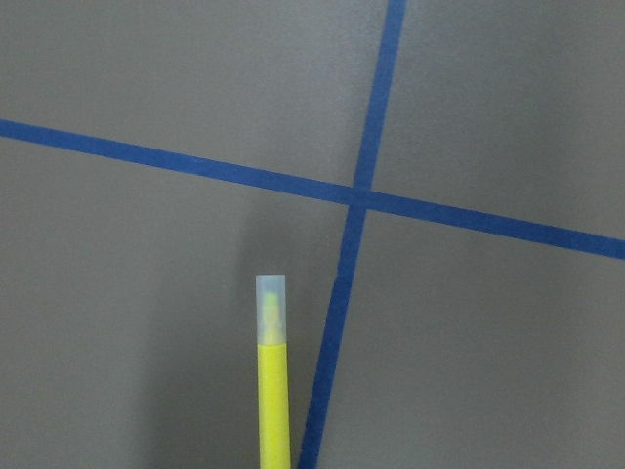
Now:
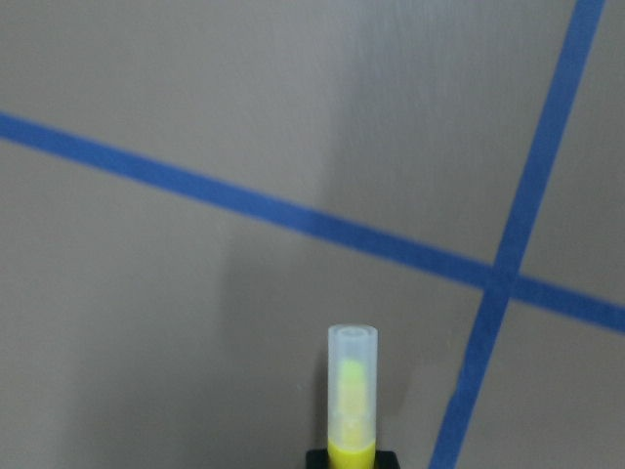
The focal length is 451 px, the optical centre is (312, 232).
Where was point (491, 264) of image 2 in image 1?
[351, 187]
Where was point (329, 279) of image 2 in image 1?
[243, 208]
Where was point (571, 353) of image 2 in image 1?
[413, 243]
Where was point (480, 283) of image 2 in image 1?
[346, 201]
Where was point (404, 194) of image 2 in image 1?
[289, 145]
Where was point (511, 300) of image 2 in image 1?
[368, 210]
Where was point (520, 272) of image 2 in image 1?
[372, 190]
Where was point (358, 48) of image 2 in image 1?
[250, 53]
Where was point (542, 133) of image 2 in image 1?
[375, 96]
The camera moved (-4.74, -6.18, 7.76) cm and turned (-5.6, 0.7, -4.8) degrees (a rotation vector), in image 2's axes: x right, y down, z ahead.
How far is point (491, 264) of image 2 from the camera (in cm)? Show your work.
Same point in image 1: (351, 187)
Lens distortion: small
Without the rotation = (351, 187) rotated by (5.6, -0.7, 4.8) degrees = (352, 145)
Shift in x = 352 − 491 = -139 px
Pixels from centre = 352 − 312 = 40 px
Depth = (focal length × move right − pixels from centre × move ahead) ÷ shift = (451 × (-4.74) − 40 × 7.76) ÷ (-139) = (-2137.74 − 310.4) ÷ (-139) = -2448.14 ÷ (-139) = 17.6 cm
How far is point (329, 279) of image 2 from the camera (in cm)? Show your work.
Same point in image 1: (243, 208)
Lens distortion: small
Without the rotation = (243, 208) rotated by (5.6, -0.7, 4.8) degrees = (241, 157)
Shift in y = 157 − 279 = -122 px
Pixels from centre = 157 − 232 = -75 px
Depth = (focal length × move down − pixels from centre × move ahead) ÷ shift = (451 × (-6.18) − (-75) × 7.76) ÷ (-122) = (-2787.18 − (-582)) ÷ (-122) = -2205.18 ÷ (-122) = 18.1 cm
